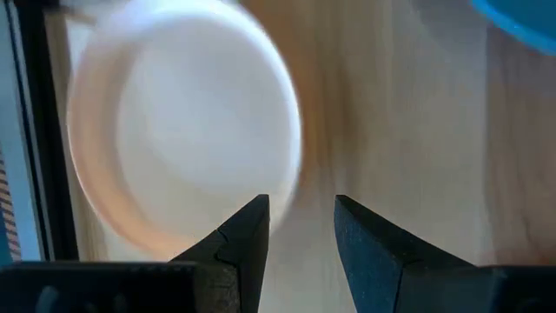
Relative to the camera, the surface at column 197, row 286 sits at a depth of 0.04 m.
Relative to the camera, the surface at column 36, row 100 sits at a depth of 0.23 m.
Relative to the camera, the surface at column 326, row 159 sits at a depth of 0.17 m.
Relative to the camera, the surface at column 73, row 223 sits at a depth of 0.25 m.
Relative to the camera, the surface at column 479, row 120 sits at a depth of 0.14 m.
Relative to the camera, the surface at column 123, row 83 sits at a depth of 0.22 m.
